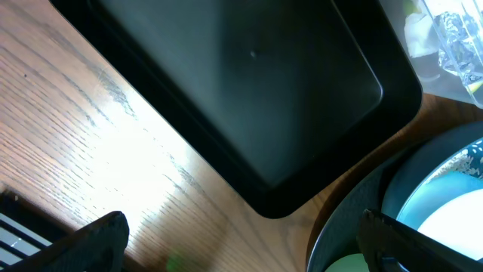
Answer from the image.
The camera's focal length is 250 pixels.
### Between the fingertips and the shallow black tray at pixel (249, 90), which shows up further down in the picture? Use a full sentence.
In the picture, the fingertips appear further down.

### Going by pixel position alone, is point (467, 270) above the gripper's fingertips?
No.

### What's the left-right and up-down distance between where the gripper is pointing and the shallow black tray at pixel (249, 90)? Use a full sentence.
The sideways and vertical offset from the gripper's axis to the shallow black tray at pixel (249, 90) is 0.6 cm right and 0.7 cm up.

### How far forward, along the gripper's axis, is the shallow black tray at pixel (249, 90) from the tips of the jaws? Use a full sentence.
For the fingertips to be even with the shallow black tray at pixel (249, 90), the arm must advance 16.5 cm.

